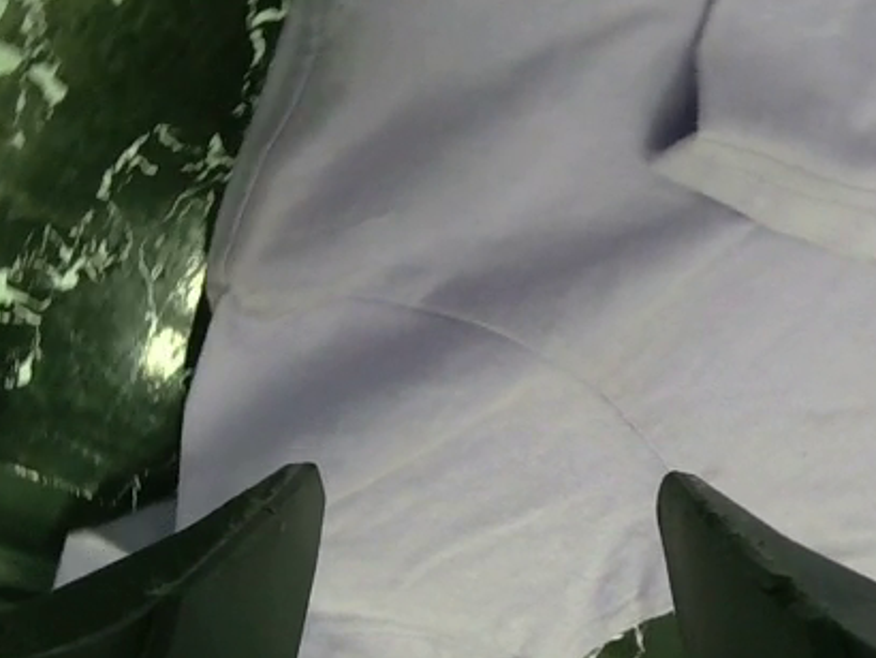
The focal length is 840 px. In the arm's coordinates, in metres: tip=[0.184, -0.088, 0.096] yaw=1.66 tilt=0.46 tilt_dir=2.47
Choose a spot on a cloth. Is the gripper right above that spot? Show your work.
Cloth: pixel (761, 182)
Spot straight below the gripper: (388, 296)
Gap right in the picture ≈ 0.109 m
Gap up in the picture ≈ 0.022 m
Picture right, in the arm's axes = (cos(yaw), sin(yaw)) = (cos(1.66), sin(1.66)) = (-0.089, 0.996)
Picture up, in the arm's axes = (-sin(yaw), cos(yaw)) = (-0.996, -0.089)
Move = gap right × picture right + gap up × picture up = 0.109 × (-0.089, 0.996) + 0.022 × (-0.996, -0.089) = (-0.032, 0.107) m
Goal = tip + move = (0.184, -0.088) + (-0.032, 0.107) = (0.152, 0.019) m
Distance to move = √((-0.032)² + 0.107²) = 0.112 m
Lined up (within 0.02 m)? 0.112 ≥ 0.02, so no
